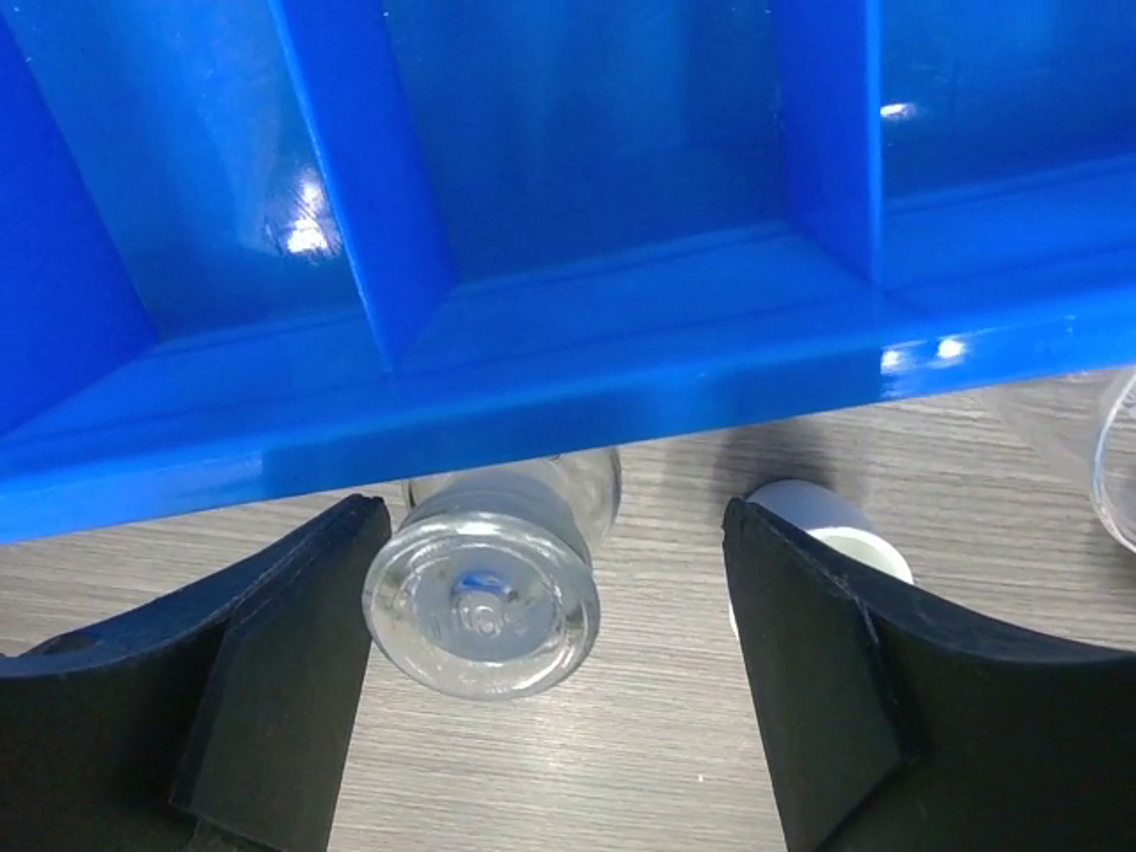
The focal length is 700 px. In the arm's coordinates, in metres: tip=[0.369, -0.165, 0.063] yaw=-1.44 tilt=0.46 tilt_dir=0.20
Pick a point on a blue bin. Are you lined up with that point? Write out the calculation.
Blue bin: pixel (345, 240)
Where the gripper would land: (554, 515)
Offset right in the image ~ -0.031 m
Offset up in the image ~ 0.060 m
Image right, in the arm's axes = (cos(yaw), sin(yaw)) = (cos(-1.44), sin(-1.44)) = (0.130, -0.991)
Image up, in the arm's axes = (-sin(yaw), cos(yaw)) = (0.991, 0.130)
Move = offset right * image right + offset up * image up = -0.031 * (0.130, -0.991) + 0.060 * (0.991, 0.130) = (0.055, 0.039) m
Target = tip + move = (0.369, -0.165) + (0.055, 0.039) = (0.424, -0.126) m
Length of the move = sqrt(0.055**2 + 0.039**2) = 0.067 m
Lined up (within 0.02 m)? 0.067 >= 0.02, so no
